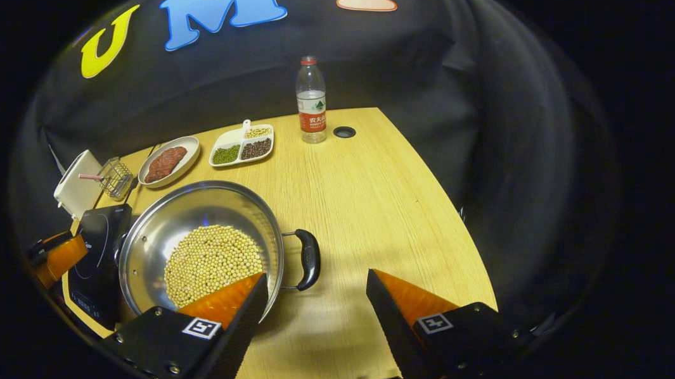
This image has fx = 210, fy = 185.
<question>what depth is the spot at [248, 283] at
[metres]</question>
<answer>Depth: 0.111 metres.</answer>
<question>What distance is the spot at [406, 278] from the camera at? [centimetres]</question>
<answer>23.6 centimetres, roughly.</answer>
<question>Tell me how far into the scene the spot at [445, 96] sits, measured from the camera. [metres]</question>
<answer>Its depth is about 0.527 metres.</answer>
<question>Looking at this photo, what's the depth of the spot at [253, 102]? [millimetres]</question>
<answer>Somewhere near 504 millimetres.</answer>
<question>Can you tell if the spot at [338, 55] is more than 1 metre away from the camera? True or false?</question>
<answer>false</answer>
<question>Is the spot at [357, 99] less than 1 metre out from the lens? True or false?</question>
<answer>true</answer>
